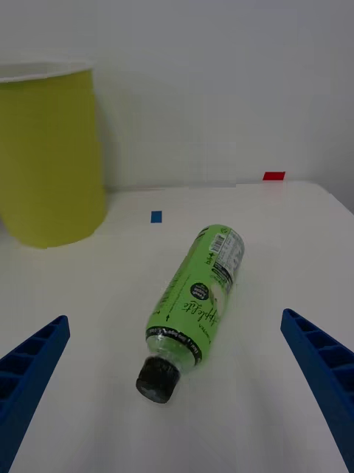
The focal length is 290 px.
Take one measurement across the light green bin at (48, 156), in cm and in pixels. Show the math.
True size ≈ 27.8 cm
Edge pixels: (53, 62), (53, 247)
Size in pixels = 247 - 62 = 185 px
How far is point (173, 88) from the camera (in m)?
0.471
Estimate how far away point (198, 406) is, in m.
0.248
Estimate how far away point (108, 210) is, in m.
0.519
